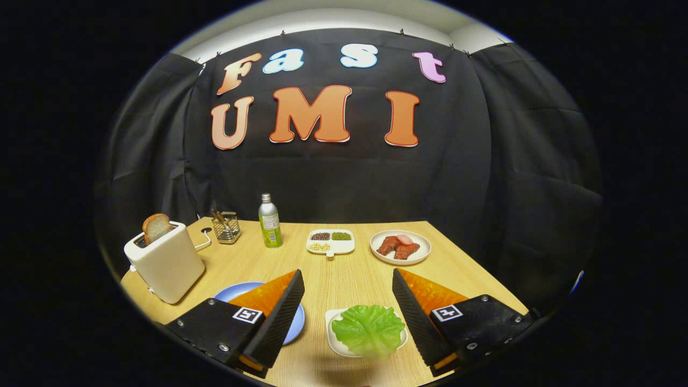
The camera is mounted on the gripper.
the point at (273, 83)/the point at (259, 260) closer to camera = the point at (259, 260)
spatial distance the point at (399, 88) to the point at (380, 208) = 667mm
distance camera to the point at (359, 177) = 755mm
viewer distance to the point at (256, 138) = 709mm
